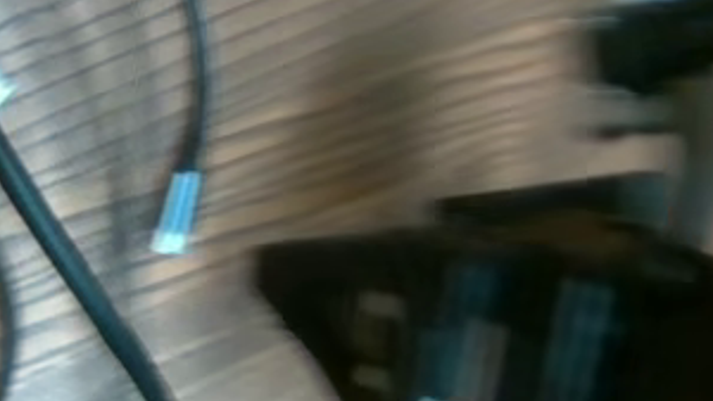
Tell me whether point (326, 84) is closer to the camera than point (29, 338).
no
the depth at point (505, 352) in cm? Just the number.
20.1
farther from camera: point (93, 274) or point (509, 214)?
point (509, 214)
How far does point (279, 65) sit from point (505, 352) in cm? Just the number.
13.4
